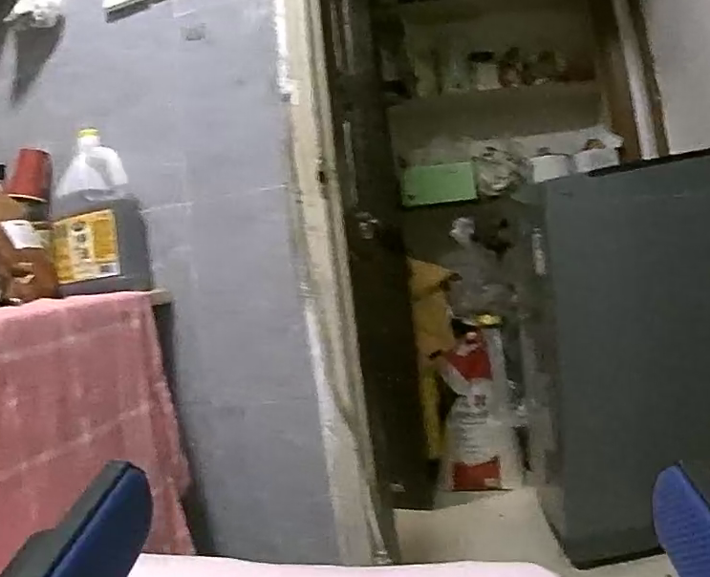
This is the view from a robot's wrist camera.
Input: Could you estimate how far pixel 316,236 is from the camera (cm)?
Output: 79.2cm, roughly.
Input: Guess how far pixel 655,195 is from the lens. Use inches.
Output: 40.3in from the camera.
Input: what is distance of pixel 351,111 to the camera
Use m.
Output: It's roughly 1.577m from the lens.
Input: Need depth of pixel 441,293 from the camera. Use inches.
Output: 66.4in.
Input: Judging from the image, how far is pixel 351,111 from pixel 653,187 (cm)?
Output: Looks like 86.0cm.
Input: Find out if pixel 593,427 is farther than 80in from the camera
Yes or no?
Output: No.
